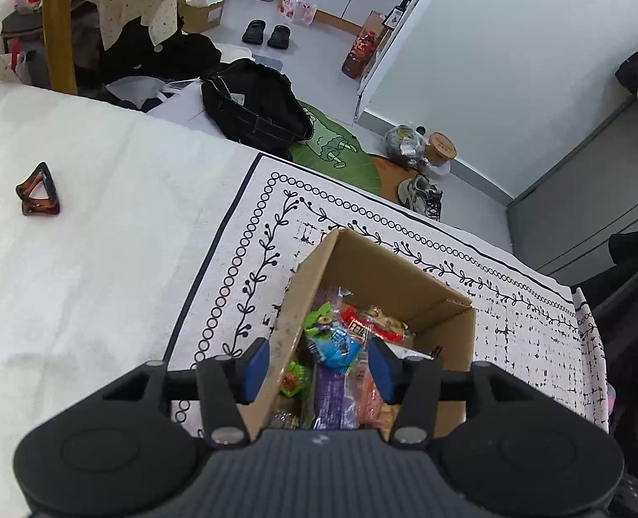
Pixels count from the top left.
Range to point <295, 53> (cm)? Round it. 144 cm
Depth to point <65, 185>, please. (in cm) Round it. 27 cm
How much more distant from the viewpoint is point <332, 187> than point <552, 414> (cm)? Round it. 34 cm
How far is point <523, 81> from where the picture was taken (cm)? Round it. 91 cm
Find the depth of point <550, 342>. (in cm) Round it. 41 cm
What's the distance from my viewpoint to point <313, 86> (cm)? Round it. 131 cm
